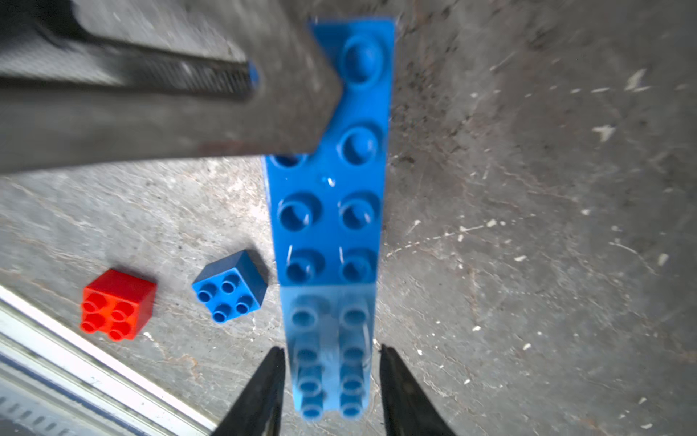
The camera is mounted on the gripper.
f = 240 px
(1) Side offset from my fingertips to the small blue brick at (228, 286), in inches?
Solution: 2.6 in left
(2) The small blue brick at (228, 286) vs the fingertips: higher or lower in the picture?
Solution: higher
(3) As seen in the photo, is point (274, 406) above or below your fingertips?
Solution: below
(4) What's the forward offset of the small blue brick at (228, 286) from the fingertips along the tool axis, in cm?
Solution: 5.1 cm
